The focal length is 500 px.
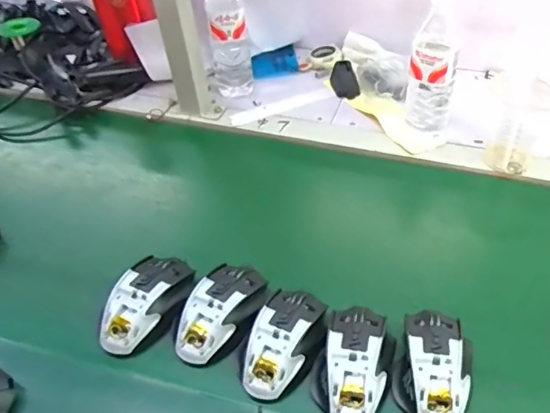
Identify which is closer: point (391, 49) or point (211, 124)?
point (211, 124)

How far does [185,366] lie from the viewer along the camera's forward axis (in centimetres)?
53.2

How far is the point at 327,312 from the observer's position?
21.40 inches

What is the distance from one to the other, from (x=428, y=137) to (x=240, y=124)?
0.30 m

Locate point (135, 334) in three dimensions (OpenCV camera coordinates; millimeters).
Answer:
(-138, 129, 541)

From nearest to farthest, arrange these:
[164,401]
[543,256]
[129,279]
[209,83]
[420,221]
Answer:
[164,401] < [129,279] < [543,256] < [420,221] < [209,83]

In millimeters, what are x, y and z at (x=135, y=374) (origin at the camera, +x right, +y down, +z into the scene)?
(-136, 167, 538)

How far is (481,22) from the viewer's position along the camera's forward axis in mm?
803

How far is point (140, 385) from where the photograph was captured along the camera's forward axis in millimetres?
530

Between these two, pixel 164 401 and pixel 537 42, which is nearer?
pixel 164 401

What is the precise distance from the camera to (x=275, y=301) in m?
0.54

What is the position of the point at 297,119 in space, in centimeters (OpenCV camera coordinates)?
(4.0, -14.4, 81.5)

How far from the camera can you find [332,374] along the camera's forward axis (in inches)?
18.68

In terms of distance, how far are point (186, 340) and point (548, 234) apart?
20.05 inches

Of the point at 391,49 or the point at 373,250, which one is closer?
the point at 373,250

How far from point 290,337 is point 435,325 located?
0.479 ft

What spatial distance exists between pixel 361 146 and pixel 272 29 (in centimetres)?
30.7

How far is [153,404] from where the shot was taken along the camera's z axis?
1.708 ft

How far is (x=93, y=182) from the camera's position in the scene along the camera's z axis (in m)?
0.78

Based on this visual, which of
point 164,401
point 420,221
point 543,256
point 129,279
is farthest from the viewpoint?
point 420,221

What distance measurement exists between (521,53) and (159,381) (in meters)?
0.77

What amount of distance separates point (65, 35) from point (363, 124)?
0.65m

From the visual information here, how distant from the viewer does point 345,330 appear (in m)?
0.50
